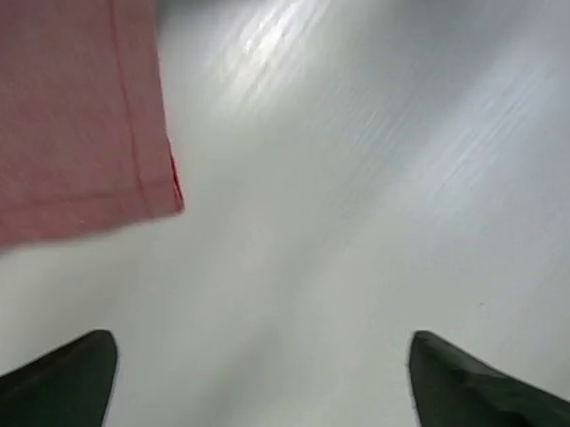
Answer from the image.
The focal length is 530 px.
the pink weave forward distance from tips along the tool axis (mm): 134
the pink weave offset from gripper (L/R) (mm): left: 124
